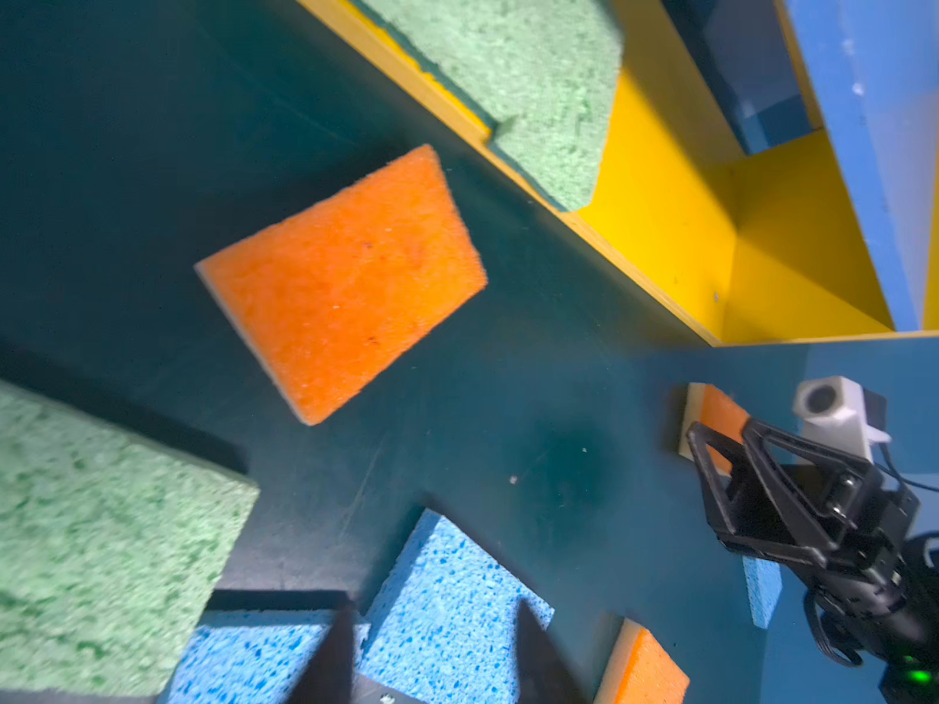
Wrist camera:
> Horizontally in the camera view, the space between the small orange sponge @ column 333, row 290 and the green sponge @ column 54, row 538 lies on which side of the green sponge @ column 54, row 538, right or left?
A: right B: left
A
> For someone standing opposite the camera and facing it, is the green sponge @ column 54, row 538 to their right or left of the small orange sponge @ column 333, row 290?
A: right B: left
A
